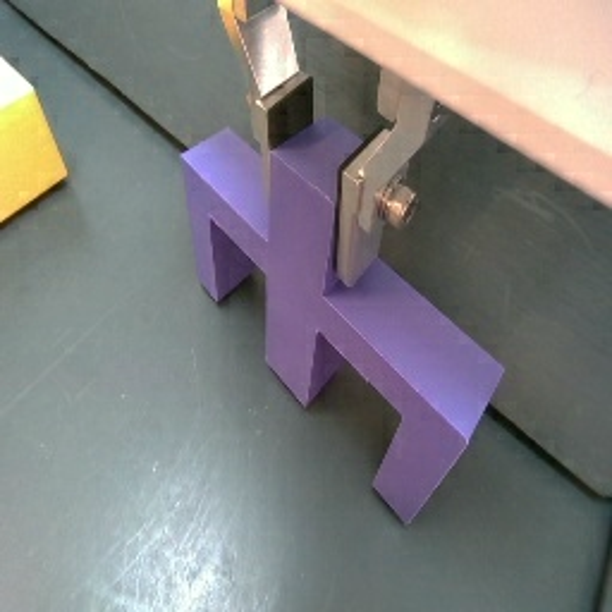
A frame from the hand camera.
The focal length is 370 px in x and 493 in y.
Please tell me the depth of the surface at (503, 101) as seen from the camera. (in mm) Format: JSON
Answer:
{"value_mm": 67}
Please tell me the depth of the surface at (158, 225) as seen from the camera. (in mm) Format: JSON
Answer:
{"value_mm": 256}
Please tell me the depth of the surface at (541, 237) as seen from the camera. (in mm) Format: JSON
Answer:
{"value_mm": 187}
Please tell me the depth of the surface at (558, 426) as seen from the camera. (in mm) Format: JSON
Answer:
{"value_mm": 188}
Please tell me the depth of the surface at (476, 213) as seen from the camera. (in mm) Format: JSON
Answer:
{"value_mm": 199}
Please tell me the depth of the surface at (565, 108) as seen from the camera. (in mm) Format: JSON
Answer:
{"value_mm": 61}
